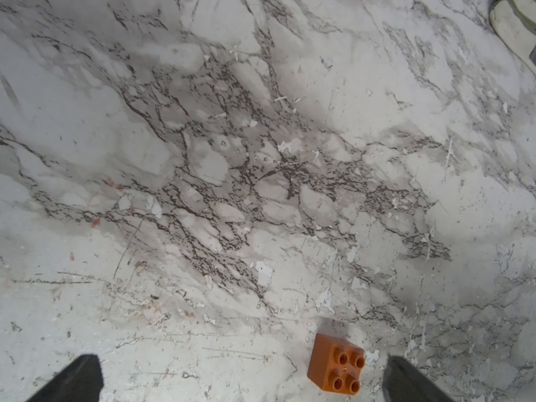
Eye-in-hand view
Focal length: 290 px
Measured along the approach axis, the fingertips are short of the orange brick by 7 centimetres.
